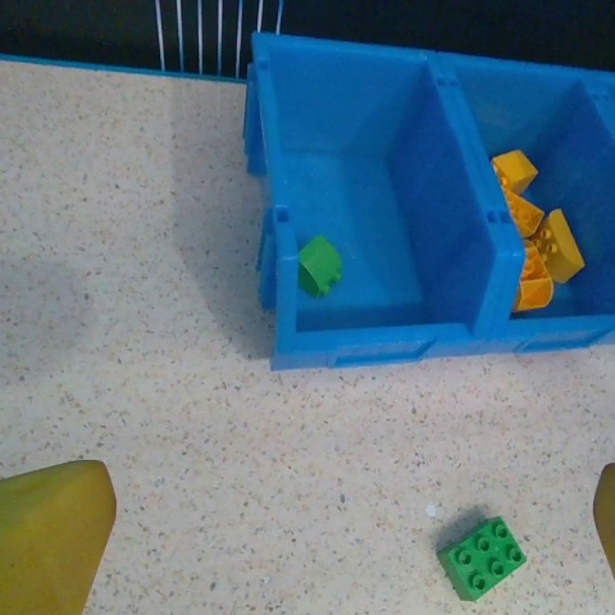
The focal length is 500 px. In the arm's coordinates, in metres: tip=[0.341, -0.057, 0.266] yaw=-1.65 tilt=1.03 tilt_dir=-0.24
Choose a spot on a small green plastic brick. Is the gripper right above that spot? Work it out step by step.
Small green plastic brick: pixel (488, 556)
Where the gripper would land: (248, 564)
Gap right in the image ≈ 0.153 m
Gap up in the image ≈ 0.008 m
Image right, in the arm's axes = (cos(yaw), sin(yaw)) = (cos(-1.65), sin(-1.65)) = (-0.079, -0.997)
Image up, in the arm's axes = (-sin(yaw), cos(yaw)) = (0.997, -0.079)
Move = gap right * image right + gap up * image up = 0.153 * (-0.079, -0.997) + 0.008 * (0.997, -0.079) = (-0.004, -0.153) m
New position = tip + move = (0.341, -0.057) + (-0.004, -0.153) = (0.337, -0.210) m
Distance to move = sqrt((-0.004)^2 + (-0.153)^2) = 0.153 m
Lined up (within 0.02 m)? 0.153 >= 0.02, so no
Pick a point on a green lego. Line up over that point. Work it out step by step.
Green lego: pixel (320, 262)
Where the gripper would land: (248, 564)
Gap right in the image ≈ 0.030 m
Gap up in the image ≈ 0.209 m
Image right, in the arm's axes = (cos(yaw), sin(yaw)) = (cos(-1.65), sin(-1.65)) = (-0.079, -0.997)
Image up, in the arm's axes = (-sin(yaw), cos(yaw)) = (0.997, -0.079)
Move = gap right * image right + gap up * image up = 0.030 * (-0.079, -0.997) + 0.209 * (0.997, -0.079) = (0.206, -0.046) m
New position = tip + move = (0.341, -0.057) + (0.206, -0.046) = (0.547, -0.103) m
Distance to move = sqrt(0.206^2 + (-0.046)^2) = 0.211 m
Lined up already (within 0.02 m)? 0.211 >= 0.02, so no
